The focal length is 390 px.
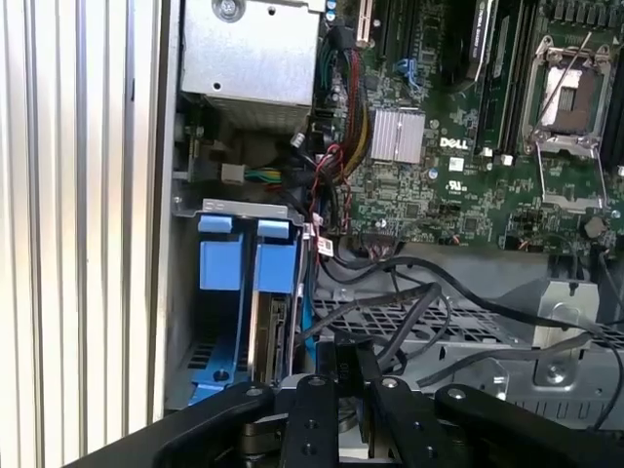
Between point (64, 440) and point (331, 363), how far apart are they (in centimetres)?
35.9

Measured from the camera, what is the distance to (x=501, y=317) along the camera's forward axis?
33.3cm

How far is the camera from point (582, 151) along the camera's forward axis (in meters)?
0.35

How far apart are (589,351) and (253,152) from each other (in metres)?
0.31

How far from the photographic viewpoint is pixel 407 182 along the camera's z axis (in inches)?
13.66

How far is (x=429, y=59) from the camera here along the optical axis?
0.33 metres

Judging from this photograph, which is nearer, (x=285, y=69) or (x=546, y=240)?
(x=285, y=69)

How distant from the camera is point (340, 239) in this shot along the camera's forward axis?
35.4 centimetres

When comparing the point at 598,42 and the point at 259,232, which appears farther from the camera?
the point at 598,42

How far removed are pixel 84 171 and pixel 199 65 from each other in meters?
0.21

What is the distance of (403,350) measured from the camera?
0.938 ft

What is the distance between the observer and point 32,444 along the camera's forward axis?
1.177ft

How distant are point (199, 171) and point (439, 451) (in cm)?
18.2

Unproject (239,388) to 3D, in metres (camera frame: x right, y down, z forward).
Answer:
(-0.020, 0.042, 0.108)

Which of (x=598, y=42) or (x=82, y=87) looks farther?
(x=598, y=42)

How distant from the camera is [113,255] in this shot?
0.34 meters

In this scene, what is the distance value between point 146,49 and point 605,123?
42.0 centimetres

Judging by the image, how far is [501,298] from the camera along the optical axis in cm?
33.4

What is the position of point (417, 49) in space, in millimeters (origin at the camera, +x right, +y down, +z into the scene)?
(91, -163, 328)

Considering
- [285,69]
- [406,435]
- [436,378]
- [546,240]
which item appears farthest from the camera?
[546,240]

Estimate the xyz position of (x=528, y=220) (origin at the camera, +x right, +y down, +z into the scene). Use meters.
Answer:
(0.206, -0.017, 0.363)

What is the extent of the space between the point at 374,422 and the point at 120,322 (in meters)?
0.32

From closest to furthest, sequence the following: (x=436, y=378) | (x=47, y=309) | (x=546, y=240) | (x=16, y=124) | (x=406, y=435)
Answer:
(x=406, y=435), (x=436, y=378), (x=16, y=124), (x=47, y=309), (x=546, y=240)
